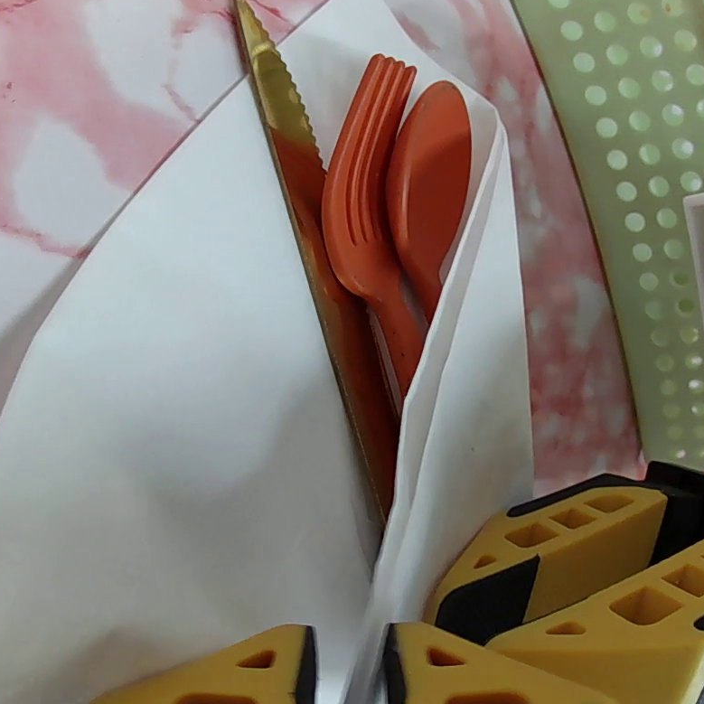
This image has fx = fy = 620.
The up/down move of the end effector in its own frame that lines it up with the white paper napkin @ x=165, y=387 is 3.7 centimeters up.
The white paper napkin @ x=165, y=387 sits 4.5 centimeters from the gripper's fingertips.
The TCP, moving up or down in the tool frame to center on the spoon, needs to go 5.9 centimeters up.
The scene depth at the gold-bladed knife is 11.0 centimeters.
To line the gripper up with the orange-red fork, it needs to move 0.8 centimeters right.
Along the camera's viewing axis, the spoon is 12.3 centimeters out.
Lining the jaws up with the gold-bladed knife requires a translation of 0.6 centimeters left and 7.5 centimeters up.
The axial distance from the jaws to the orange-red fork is 5.6 centimeters.
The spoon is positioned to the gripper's right.
